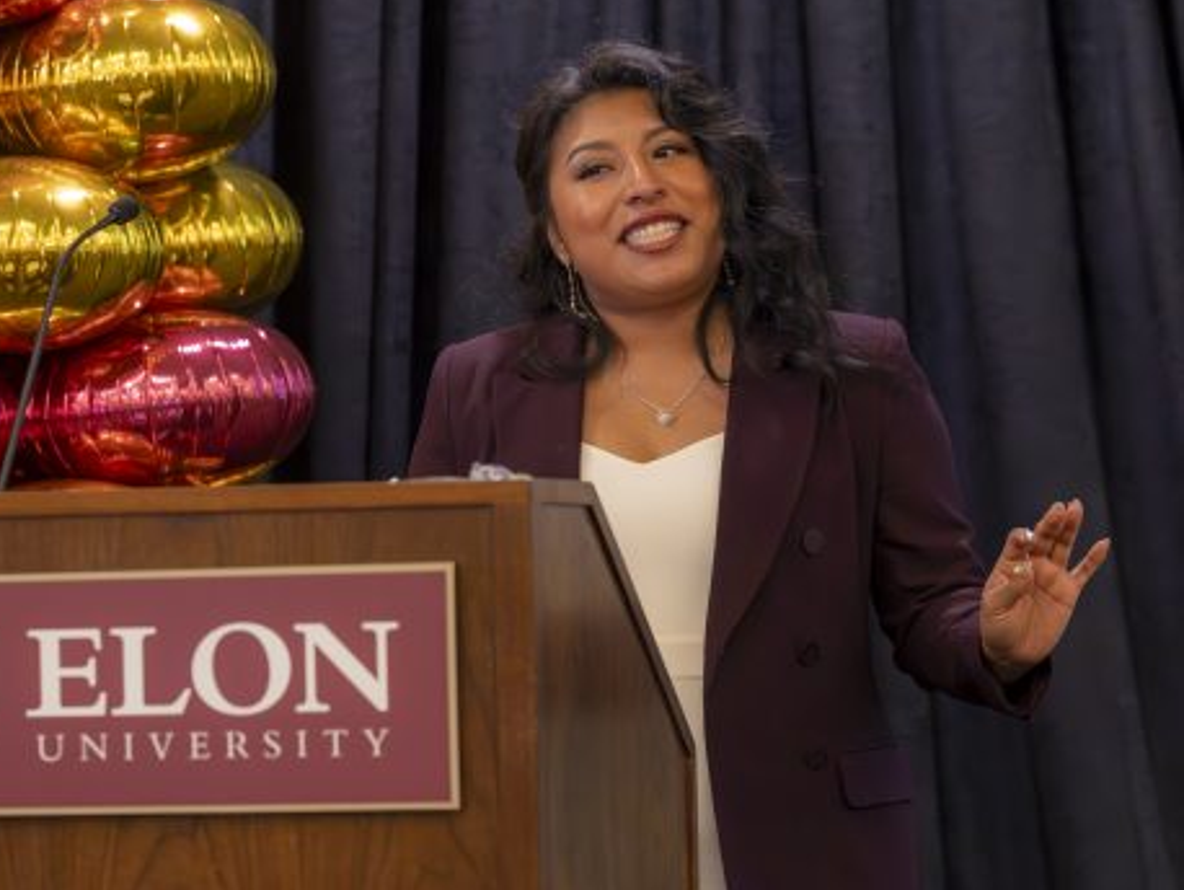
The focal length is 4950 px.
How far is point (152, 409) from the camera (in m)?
6.813
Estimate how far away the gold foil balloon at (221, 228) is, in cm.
704.0
